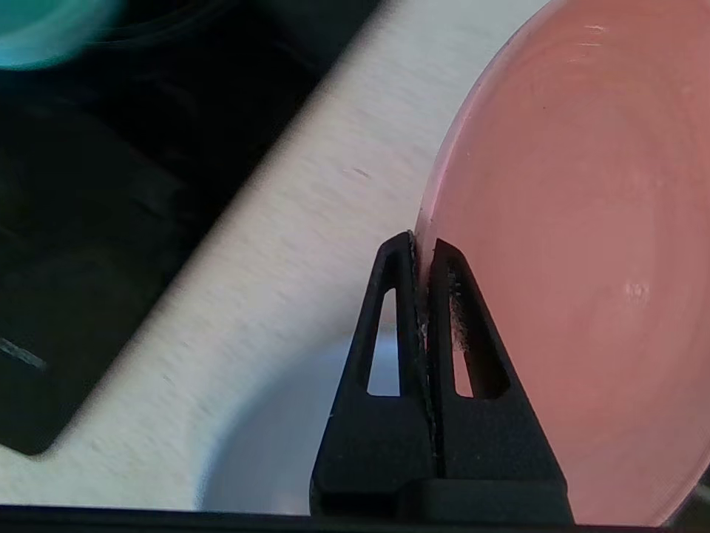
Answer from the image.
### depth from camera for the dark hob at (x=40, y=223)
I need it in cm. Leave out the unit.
22.7

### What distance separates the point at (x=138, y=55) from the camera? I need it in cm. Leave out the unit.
22.7

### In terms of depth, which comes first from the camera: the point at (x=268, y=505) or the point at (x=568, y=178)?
point at (x=568, y=178)

